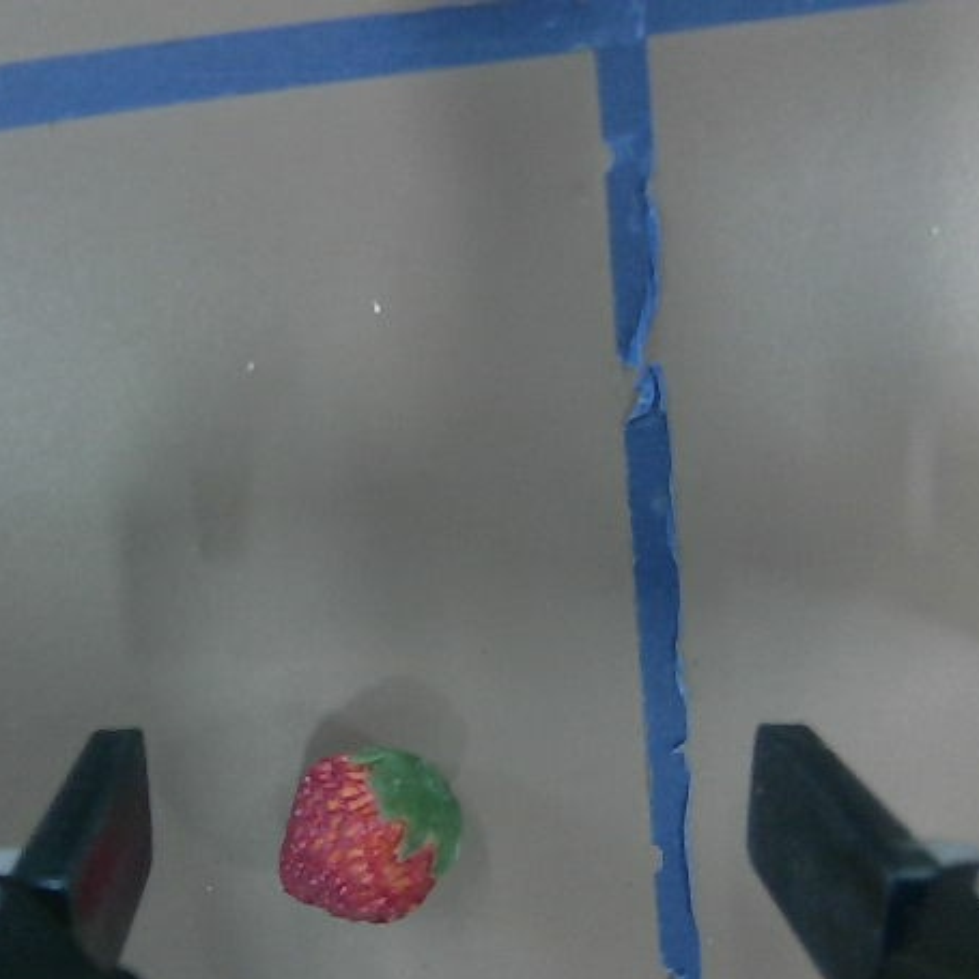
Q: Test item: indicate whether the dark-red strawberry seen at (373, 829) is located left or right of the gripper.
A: Left!
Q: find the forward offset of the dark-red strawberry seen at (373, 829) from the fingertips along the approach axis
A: About 2.0 centimetres.
